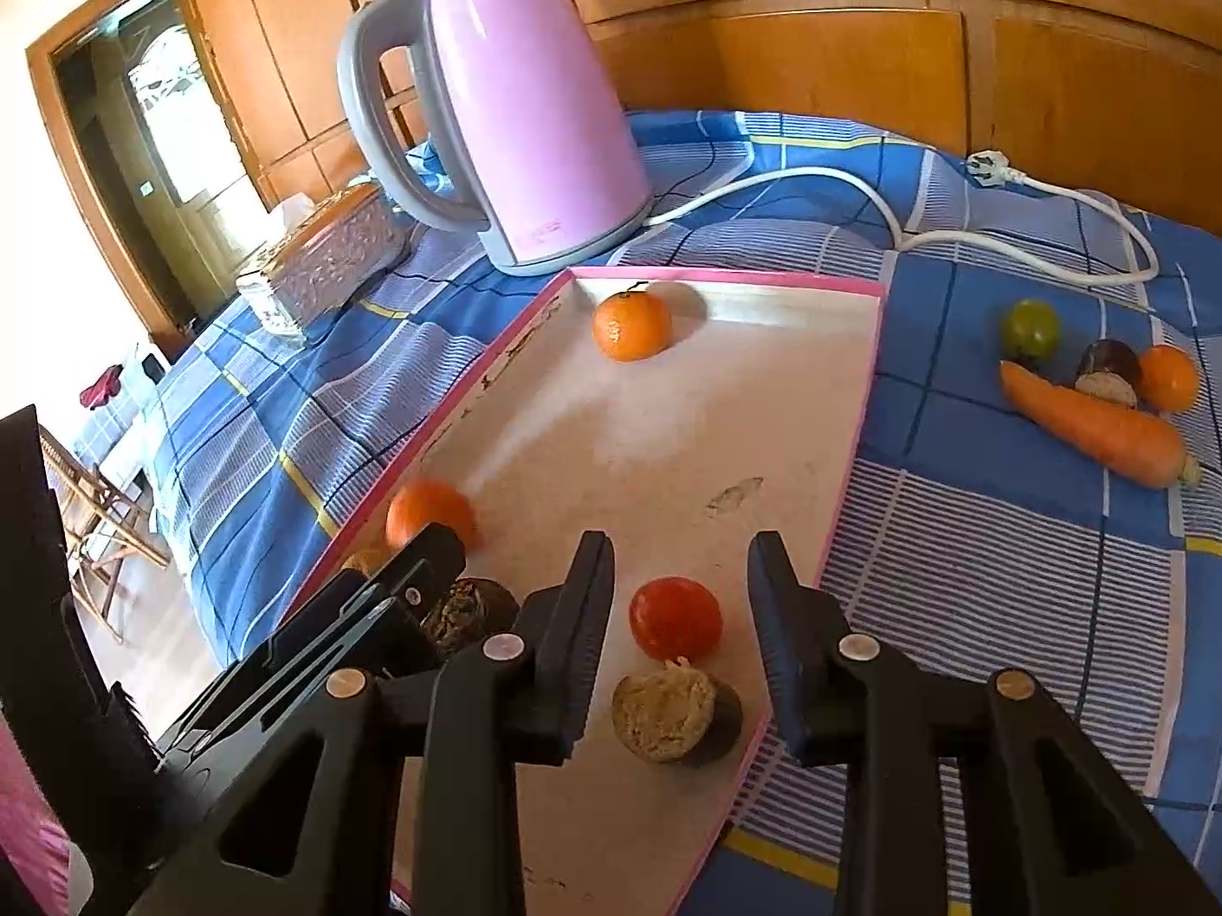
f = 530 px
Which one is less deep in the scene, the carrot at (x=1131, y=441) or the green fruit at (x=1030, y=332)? The carrot
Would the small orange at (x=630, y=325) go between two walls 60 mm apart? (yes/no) Yes
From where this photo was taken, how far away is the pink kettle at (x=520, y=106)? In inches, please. 11.8 in
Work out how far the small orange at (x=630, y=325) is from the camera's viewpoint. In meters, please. 0.266 m
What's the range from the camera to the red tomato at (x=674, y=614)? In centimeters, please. 15.4 cm
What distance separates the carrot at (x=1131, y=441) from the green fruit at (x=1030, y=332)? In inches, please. 3.0 in
